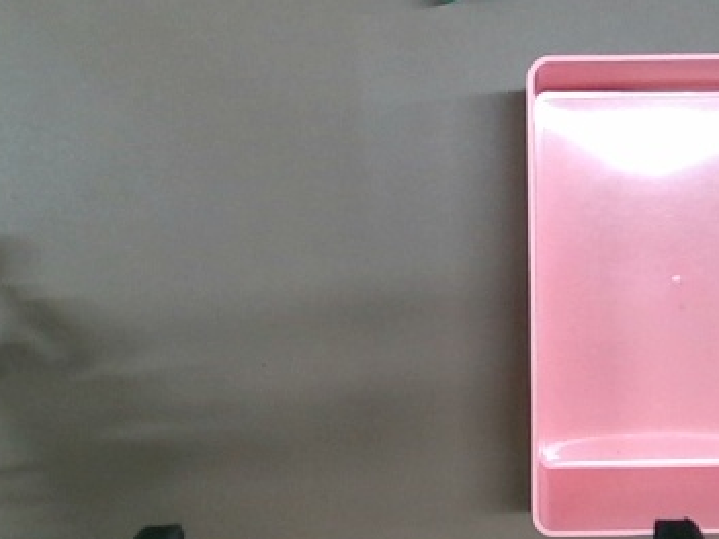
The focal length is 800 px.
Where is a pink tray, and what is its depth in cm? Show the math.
Pixel: (713, 70)
Edge pixels: (712, 57), (717, 532)
Apparent size = sqrt((717 - 712)^2 + (532 - 57)^2) = 475 px
Actual size: about 32.3 cm
Depth = focal length * actual size / apparent size = 800 * 32.3 / 475 = 54.4 cm
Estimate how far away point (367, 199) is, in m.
0.617
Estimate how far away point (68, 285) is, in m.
0.627
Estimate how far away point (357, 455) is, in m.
0.635
